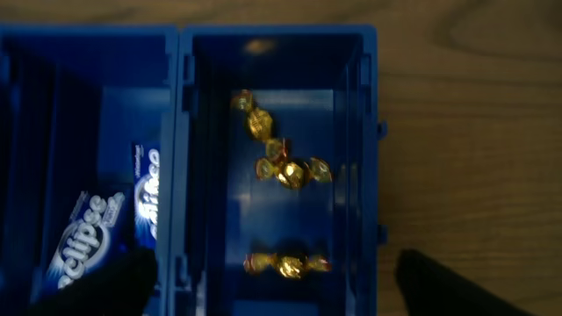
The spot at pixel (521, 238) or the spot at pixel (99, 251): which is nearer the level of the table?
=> The spot at pixel (521, 238).
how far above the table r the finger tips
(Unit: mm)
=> 121 mm.
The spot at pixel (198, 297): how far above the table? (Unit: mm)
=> 49 mm.
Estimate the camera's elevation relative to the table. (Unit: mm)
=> 222 mm.
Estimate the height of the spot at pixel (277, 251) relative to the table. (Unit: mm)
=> 0 mm.
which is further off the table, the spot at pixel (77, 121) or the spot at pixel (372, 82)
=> The spot at pixel (372, 82).
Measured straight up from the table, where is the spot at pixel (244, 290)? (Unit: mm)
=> 17 mm.
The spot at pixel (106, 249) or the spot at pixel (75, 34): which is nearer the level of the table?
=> The spot at pixel (106, 249).
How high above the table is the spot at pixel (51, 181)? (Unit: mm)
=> 45 mm.
